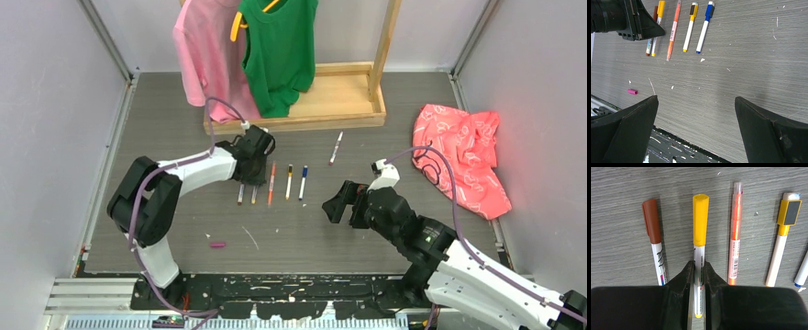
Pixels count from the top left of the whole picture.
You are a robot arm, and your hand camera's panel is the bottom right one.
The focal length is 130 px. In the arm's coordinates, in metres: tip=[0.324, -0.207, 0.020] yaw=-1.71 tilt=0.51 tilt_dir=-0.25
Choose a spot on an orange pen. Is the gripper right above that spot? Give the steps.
Orange pen: at (737, 228)
Where the gripper would land: (697, 264)
Offset right in the image ≈ 0.039 m
Offset up in the image ≈ 0.041 m
Image right, in the arm's axes = (cos(yaw), sin(yaw)) = (cos(-1.71), sin(-1.71)) = (-0.139, -0.990)
Image up, in the arm's axes = (-sin(yaw), cos(yaw)) = (0.990, -0.139)
Move = offset right · image right + offset up · image up = 0.039 · (-0.139, -0.990) + 0.041 · (0.990, -0.139) = (0.035, -0.044) m
Goal = tip + move = (0.324, -0.207) + (0.035, -0.044) = (0.359, -0.251) m
Length of the move = √(0.035² + (-0.044)²) = 0.056 m
Lined up (within 0.02 m)? 0.056 ≥ 0.02, so no
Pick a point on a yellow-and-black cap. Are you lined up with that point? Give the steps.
Yellow-and-black cap: at (787, 214)
Where the gripper would land: (697, 264)
Offset right in the image ≈ 0.086 m
Offset up in the image ≈ 0.055 m
Image right, in the arm's axes = (cos(yaw), sin(yaw)) = (cos(-1.71), sin(-1.71)) = (-0.139, -0.990)
Image up, in the arm's axes = (-sin(yaw), cos(yaw)) = (0.990, -0.139)
Move = offset right · image right + offset up · image up = 0.086 · (-0.139, -0.990) + 0.055 · (0.990, -0.139) = (0.042, -0.093) m
Goal = tip + move = (0.324, -0.207) + (0.042, -0.093) = (0.366, -0.300) m
Length of the move = √(0.042² + (-0.093)²) = 0.102 m
Lined up (within 0.02 m)? 0.102 ≥ 0.02, so no
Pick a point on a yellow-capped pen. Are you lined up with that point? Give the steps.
Yellow-capped pen: at (701, 214)
Where the gripper would land: (697, 264)
Offset right in the image ≈ 0.001 m
Offset up in the image ≈ 0.057 m
Image right, in the arm's axes = (cos(yaw), sin(yaw)) = (cos(-1.71), sin(-1.71)) = (-0.139, -0.990)
Image up, in the arm's axes = (-sin(yaw), cos(yaw)) = (0.990, -0.139)
Move = offset right · image right + offset up · image up = 0.001 · (-0.139, -0.990) + 0.057 · (0.990, -0.139) = (0.056, -0.009) m
Goal = tip + move = (0.324, -0.207) + (0.056, -0.009) = (0.380, -0.216) m
Length of the move = √(0.056² + (-0.009)²) = 0.057 m
Lined up (within 0.02 m)? 0.057 ≥ 0.02, so no
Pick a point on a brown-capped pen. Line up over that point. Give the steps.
Brown-capped pen: at (652, 224)
Where the gripper would land: (697, 264)
Offset right in the image ≈ -0.043 m
Offset up in the image ≈ 0.045 m
Image right, in the arm's axes = (cos(yaw), sin(yaw)) = (cos(-1.71), sin(-1.71)) = (-0.139, -0.990)
Image up, in the arm's axes = (-sin(yaw), cos(yaw)) = (0.990, -0.139)
Move = offset right · image right + offset up · image up = -0.043 · (-0.139, -0.990) + 0.045 · (0.990, -0.139) = (0.051, 0.036) m
Goal = tip + move = (0.324, -0.207) + (0.051, 0.036) = (0.375, -0.171) m
Length of the move = √(0.051² + 0.036²) = 0.062 m
Lined up to begin with (within 0.02 m)? 0.062 ≥ 0.02, so no
